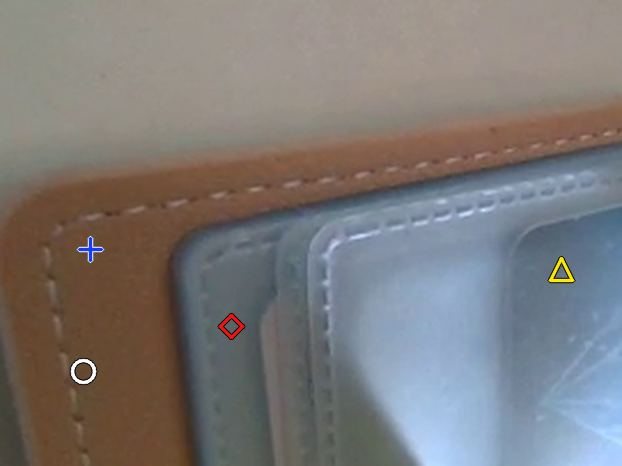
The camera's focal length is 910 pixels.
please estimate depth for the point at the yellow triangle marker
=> 0.08 metres
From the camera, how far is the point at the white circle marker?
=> 0.07 metres
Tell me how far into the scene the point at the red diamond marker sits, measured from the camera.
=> 0.07 metres
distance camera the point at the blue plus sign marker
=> 0.07 metres
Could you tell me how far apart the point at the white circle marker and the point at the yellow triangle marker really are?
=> 0.04 metres
